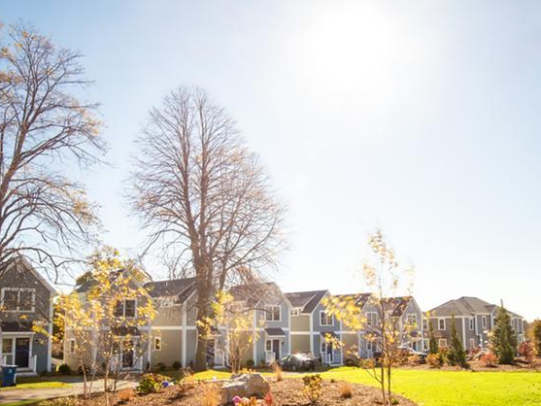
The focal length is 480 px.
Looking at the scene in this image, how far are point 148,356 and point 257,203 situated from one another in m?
16.7

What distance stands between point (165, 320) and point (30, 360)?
11.4 metres

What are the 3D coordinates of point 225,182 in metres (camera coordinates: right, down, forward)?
(-2.90, -1.01, 31.22)

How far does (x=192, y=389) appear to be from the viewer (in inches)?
671

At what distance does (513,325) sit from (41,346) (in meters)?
70.2

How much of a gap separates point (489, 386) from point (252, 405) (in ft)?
28.6

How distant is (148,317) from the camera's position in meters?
14.8

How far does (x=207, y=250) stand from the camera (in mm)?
30440

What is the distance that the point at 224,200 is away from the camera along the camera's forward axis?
3094 cm

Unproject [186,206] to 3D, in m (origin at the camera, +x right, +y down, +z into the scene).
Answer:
(-5.42, 0.54, 31.04)

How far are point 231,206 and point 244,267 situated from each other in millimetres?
4045

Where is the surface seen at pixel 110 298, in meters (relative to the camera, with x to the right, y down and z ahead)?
(-5.09, 3.15, 14.76)

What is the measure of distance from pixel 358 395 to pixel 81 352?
29.7 ft

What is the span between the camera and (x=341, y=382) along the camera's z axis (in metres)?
16.3

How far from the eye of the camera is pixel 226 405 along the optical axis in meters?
14.0

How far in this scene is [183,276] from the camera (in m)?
29.3

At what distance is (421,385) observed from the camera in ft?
54.7

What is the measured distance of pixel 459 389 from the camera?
48.9ft
